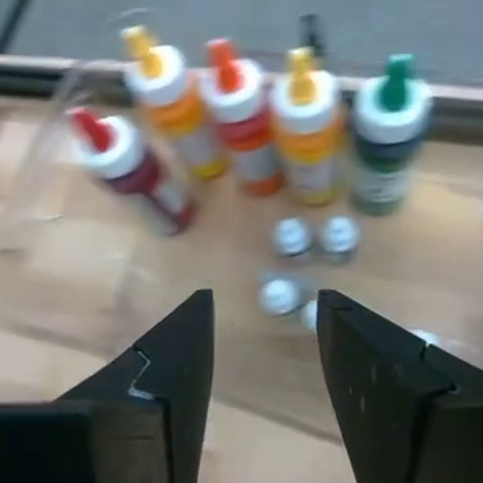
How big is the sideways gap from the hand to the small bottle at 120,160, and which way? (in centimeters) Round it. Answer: Left: 7 cm.
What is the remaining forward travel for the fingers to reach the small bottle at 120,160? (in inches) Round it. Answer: 5 in.
